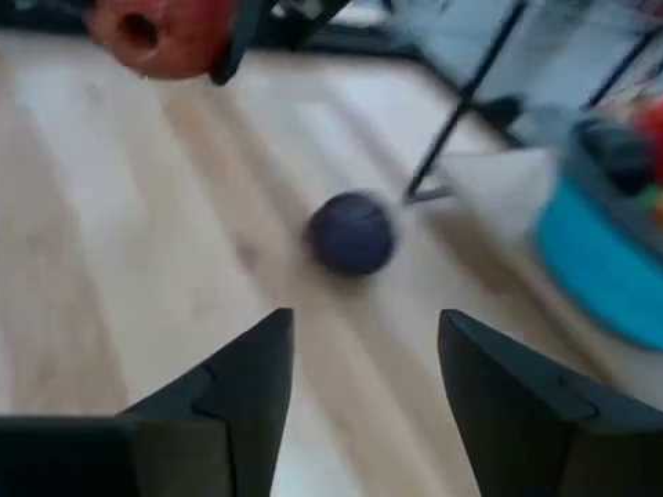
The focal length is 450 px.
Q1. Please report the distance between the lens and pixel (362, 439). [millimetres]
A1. Around 241 millimetres

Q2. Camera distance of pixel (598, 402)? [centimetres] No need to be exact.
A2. Around 6 centimetres

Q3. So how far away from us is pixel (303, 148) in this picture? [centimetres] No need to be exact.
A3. Around 41 centimetres

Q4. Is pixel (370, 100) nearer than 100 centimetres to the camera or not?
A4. Yes

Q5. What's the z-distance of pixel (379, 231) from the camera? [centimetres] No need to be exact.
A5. Around 29 centimetres

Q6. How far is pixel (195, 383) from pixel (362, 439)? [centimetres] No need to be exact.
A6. Around 20 centimetres

